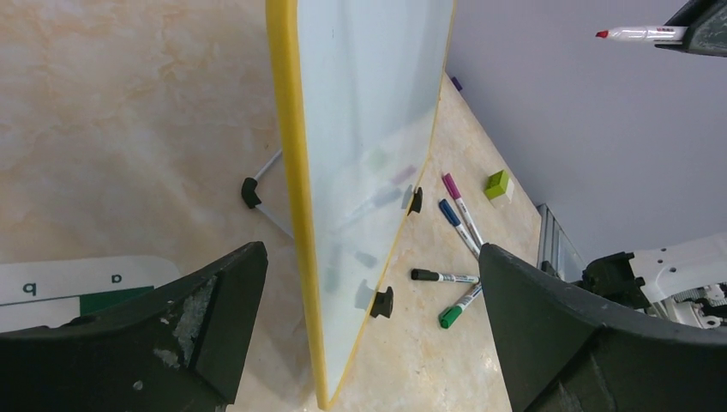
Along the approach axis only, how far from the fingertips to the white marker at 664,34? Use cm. Approx. 14.7cm.
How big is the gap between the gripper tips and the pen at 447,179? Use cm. Approx. 43.9cm.
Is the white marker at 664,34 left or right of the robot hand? Right.
